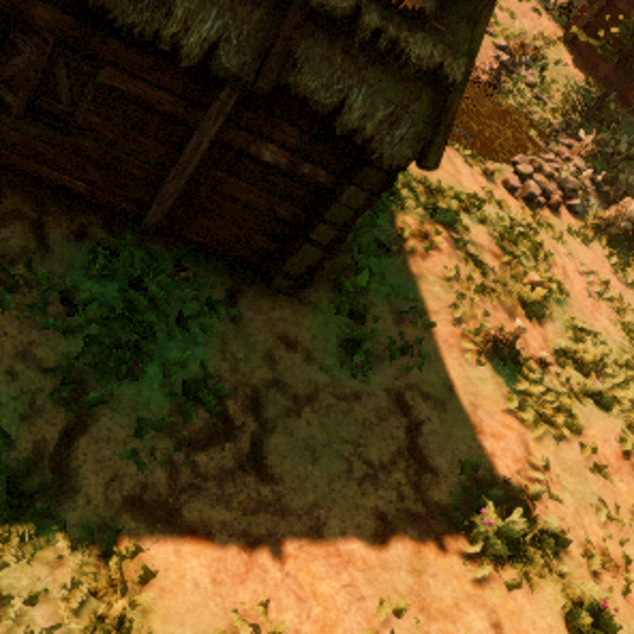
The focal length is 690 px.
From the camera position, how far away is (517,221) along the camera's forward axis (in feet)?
47.7

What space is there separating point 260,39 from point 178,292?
349 centimetres

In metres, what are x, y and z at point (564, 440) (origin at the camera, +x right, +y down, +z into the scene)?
(3.71, 1.74, 10.53)

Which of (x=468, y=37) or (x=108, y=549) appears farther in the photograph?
(x=468, y=37)

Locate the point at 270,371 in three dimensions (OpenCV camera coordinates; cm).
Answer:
(-57, 62, 906)

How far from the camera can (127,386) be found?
7898 mm

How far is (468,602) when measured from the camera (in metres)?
7.62

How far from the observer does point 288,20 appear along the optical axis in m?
6.67

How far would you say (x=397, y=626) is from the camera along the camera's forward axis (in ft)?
23.4

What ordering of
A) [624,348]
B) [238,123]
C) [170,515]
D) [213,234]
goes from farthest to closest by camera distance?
[624,348], [213,234], [238,123], [170,515]

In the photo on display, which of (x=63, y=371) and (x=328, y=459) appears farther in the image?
(x=328, y=459)

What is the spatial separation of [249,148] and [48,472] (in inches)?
161

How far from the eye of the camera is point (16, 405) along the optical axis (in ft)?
23.5

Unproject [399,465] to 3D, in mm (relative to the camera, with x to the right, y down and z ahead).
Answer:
(1037, 1749, 8863)

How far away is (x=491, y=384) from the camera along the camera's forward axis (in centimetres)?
1065

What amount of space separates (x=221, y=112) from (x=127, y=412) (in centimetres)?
348

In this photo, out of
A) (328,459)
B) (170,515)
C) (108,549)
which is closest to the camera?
(108,549)

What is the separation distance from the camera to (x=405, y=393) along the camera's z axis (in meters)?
9.81

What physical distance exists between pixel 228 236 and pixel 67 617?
4.86m

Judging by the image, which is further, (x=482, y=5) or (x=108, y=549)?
(x=482, y=5)

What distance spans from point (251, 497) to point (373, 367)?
9.45 ft

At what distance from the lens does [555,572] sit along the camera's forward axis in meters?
8.39

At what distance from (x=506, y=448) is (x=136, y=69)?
6918 millimetres
